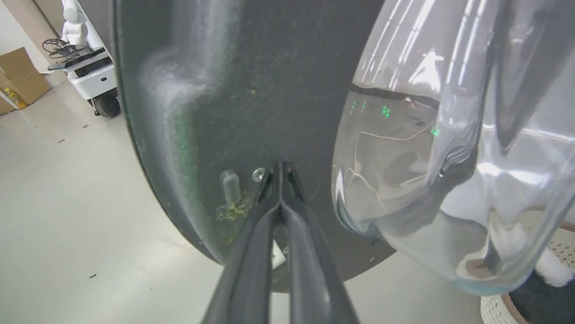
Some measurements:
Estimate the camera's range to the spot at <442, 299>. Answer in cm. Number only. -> 45.7
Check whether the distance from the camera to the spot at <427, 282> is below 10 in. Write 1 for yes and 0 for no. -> 0
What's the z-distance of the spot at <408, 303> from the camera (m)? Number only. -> 0.468
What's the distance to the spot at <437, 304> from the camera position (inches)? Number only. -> 17.8
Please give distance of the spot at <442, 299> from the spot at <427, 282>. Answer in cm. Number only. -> 4.0
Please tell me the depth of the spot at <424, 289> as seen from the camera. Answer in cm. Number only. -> 47.9
